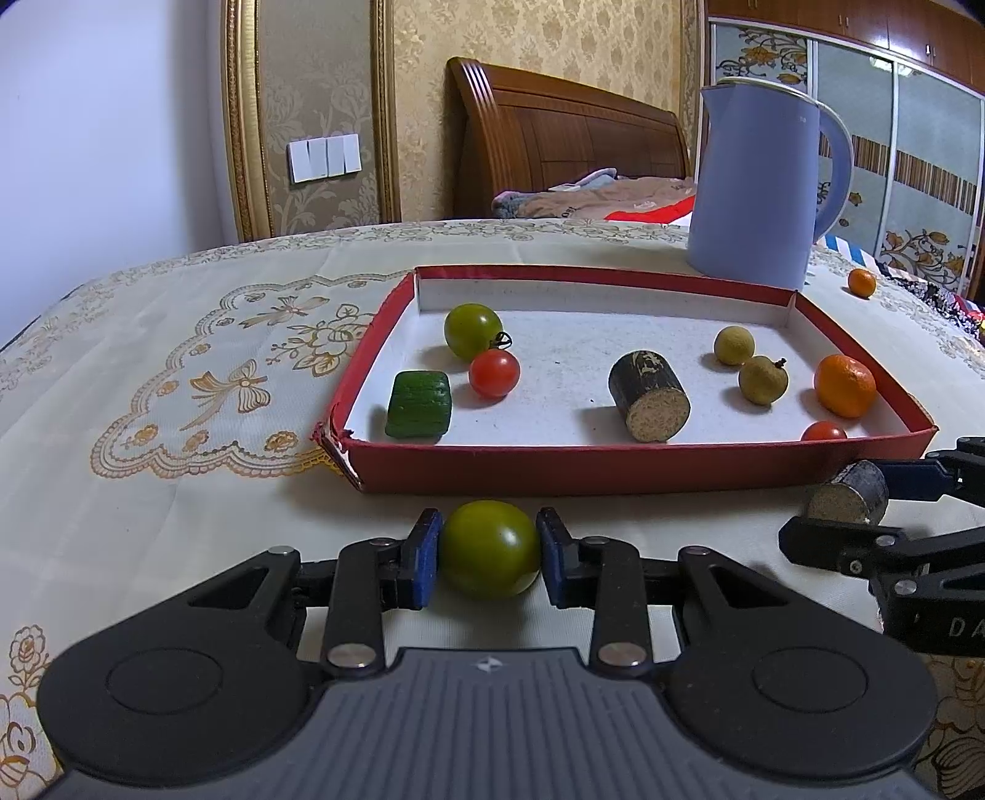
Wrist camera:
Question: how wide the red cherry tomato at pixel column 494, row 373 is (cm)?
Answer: It measures about 2.7 centimetres.

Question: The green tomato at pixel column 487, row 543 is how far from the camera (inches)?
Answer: Maybe 5.1 inches.

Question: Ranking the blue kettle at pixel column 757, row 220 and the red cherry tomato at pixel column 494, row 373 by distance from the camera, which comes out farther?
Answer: The blue kettle is further away.

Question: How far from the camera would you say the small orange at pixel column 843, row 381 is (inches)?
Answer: 8.8 inches from the camera.

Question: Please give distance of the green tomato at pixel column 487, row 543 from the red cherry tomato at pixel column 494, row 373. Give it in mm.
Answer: It comes to 118 millimetres.

